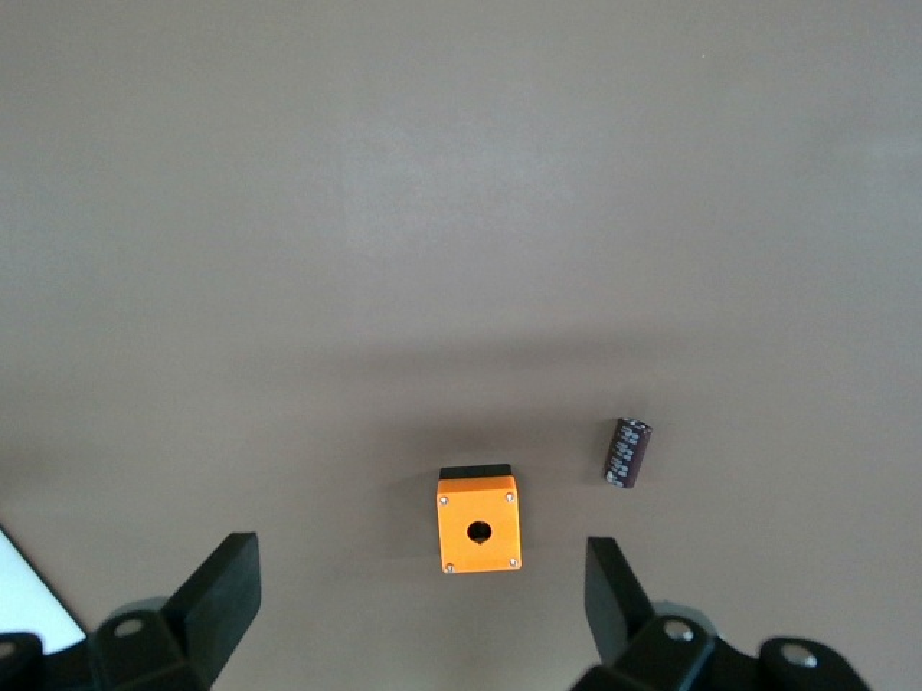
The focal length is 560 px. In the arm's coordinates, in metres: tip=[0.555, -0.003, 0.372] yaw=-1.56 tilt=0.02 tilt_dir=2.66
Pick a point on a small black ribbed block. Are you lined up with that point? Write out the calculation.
Small black ribbed block: pixel (625, 452)
Spot straight below the gripper: (453, 358)
Gap right in the picture ≈ 0.162 m
Gap up in the picture ≈ -0.090 m
Picture right, in the arm's axes = (cos(yaw), sin(yaw)) = (cos(-1.56), sin(-1.56)) = (0.011, -1.000)
Picture up, in the arm's axes = (-sin(yaw), cos(yaw)) = (1.000, 0.011)
Move = gap right · picture right + gap up · picture up = 0.162 · (0.011, -1.000) + (-0.090) · (1.000, 0.011) = (-0.088, -0.163) m
Goal = tip + move = (0.555, -0.003) + (-0.088, -0.163) = (0.467, -0.166) m
Length of the move = √((-0.088)² + (-0.163)²) = 0.185 m
Lined up (within 0.02 m)? 0.185 ≥ 0.02, so no
